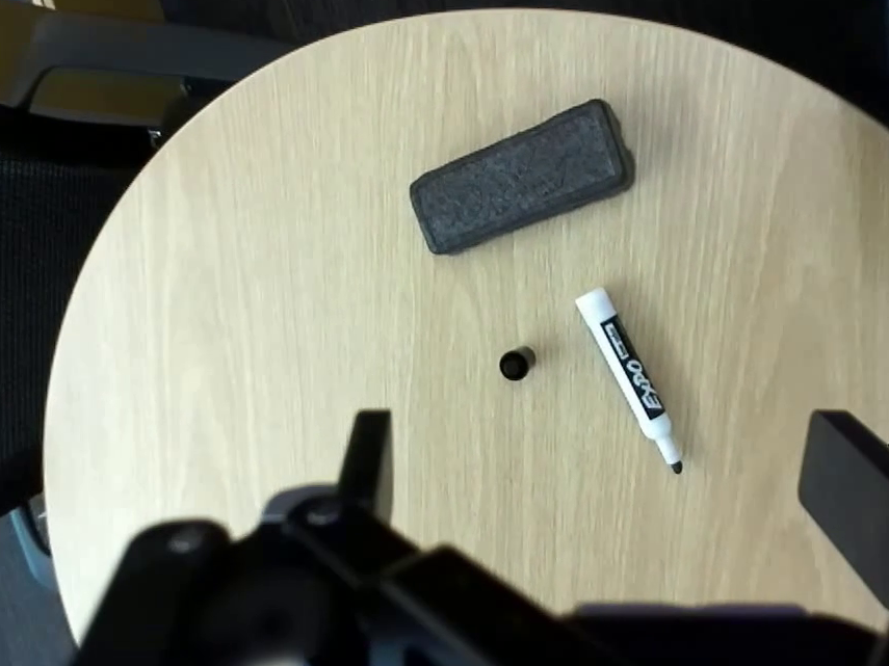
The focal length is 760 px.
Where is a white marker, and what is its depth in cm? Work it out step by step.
Position in the image: (623, 368)
Edges: (588, 292), (678, 472)
Apparent size = √((678 - 588)² + (472 - 292)²) = 201 px
Physical size ≈ 12.0 cm
Depth = focal length · physical size / apparent size = 760 · 12.0 / 201 = 45.4 cm
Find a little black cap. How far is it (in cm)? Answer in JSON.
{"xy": [517, 365], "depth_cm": 46.1}
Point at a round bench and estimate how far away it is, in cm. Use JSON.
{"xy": [217, 340], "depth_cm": 57.4}
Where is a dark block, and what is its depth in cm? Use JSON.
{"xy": [520, 178], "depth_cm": 44.0}
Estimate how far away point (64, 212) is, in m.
0.727
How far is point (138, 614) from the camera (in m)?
0.093
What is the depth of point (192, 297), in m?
0.576
